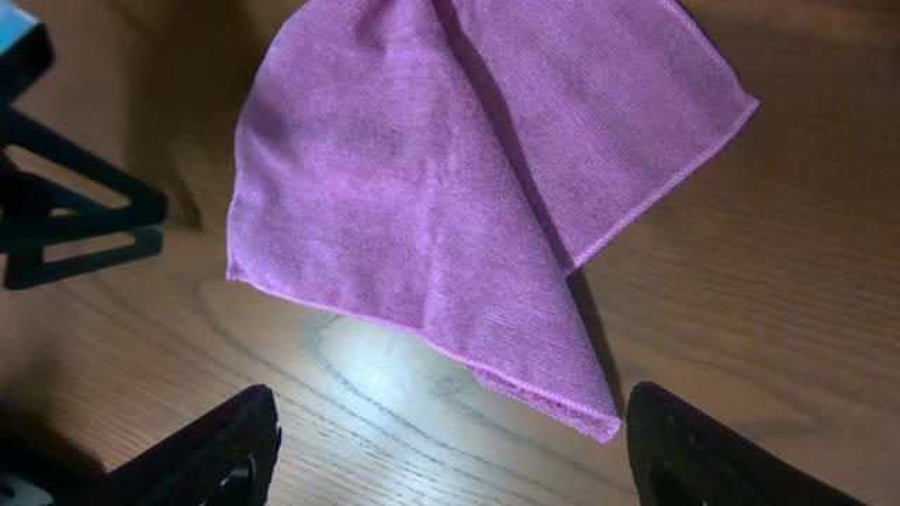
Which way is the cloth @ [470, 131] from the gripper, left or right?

Right

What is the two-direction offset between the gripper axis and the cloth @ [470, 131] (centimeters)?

Right 1.2 centimeters; up 2.9 centimeters

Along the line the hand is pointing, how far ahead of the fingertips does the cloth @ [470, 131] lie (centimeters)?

17.1 centimeters

